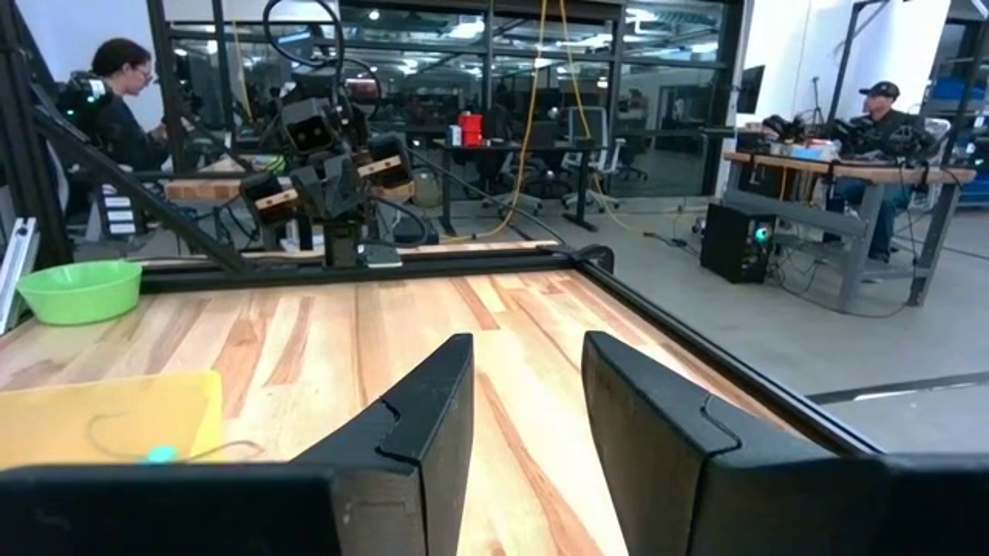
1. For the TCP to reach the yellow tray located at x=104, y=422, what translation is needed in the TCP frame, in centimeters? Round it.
27 to the left, 15 down, 18 forward
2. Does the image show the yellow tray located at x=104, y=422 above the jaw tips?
no
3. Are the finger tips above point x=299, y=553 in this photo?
yes
